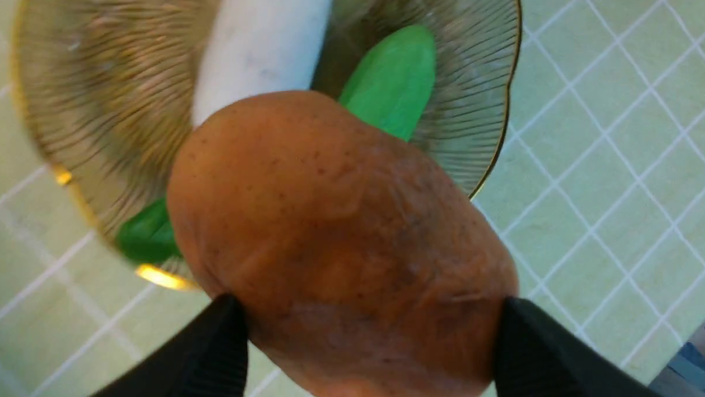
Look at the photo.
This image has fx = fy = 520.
[INFO] closer one (the spot at (603,7), the spot at (374,174)): The spot at (374,174).
[INFO] real distance the spot at (374,174) to the spot at (6,34): 25.8 cm.
[INFO] depth reading for the spot at (6,34): 27.1 cm.
[INFO] which farther the spot at (449,364) or the spot at (704,28): The spot at (704,28).
[INFO] the spot at (449,364)–the spot at (603,7) distance: 33.5 cm.
[INFO] the spot at (630,366) observed depth: 35.0 cm.
